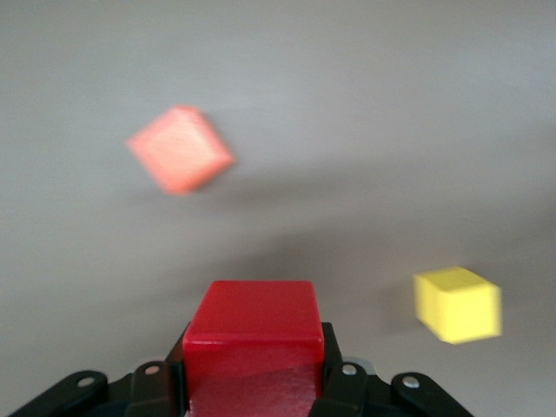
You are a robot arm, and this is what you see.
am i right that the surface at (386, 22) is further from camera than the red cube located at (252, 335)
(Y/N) Y
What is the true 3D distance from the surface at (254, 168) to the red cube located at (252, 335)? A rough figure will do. about 205 mm
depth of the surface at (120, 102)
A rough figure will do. about 283 mm
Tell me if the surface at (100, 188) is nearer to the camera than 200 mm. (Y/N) N
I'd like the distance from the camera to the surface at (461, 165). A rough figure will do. about 325 mm
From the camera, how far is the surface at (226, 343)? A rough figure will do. about 117 mm
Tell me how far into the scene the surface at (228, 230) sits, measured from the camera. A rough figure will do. about 313 mm
